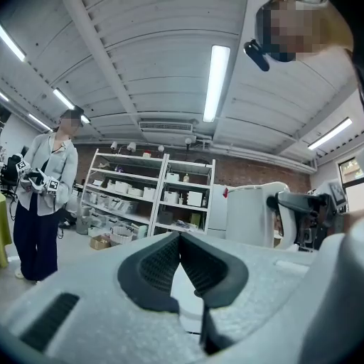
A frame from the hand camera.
In terms of depth, which comes first from the camera: the spot at pixel (273,148) or the spot at pixel (171,81)? Reply in plain English. The closer one is the spot at pixel (171,81).
Is the spot at pixel (147,227) less than 1.1 m from the camera? Reply YES or NO. NO.
What's the 3D distance the spot at pixel (247,157) to the spot at pixel (147,227), in meters? Round it. Reply in plain English. Estimated: 3.0 m.
Estimate the distance between the camera and the spot at pixel (149,189). Use meters. Round it. Reply in plain English. Maybe 2.1 m.
